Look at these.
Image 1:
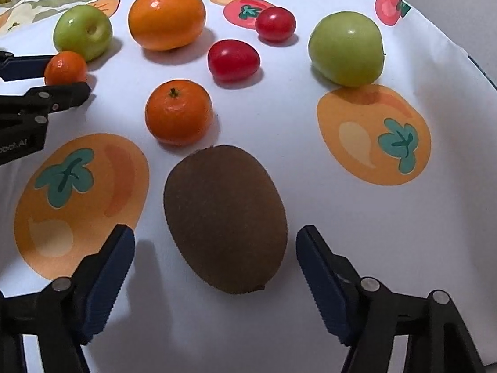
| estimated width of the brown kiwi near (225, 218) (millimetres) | 46 |
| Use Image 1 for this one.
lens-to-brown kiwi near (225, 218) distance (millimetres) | 97 |
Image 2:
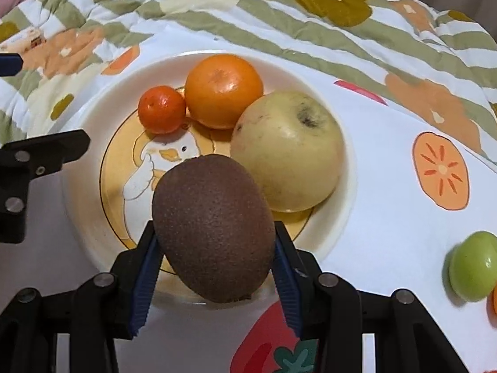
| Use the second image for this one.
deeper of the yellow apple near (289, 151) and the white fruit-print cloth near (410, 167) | white fruit-print cloth |
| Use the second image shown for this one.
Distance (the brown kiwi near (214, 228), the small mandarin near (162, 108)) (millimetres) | 117 |
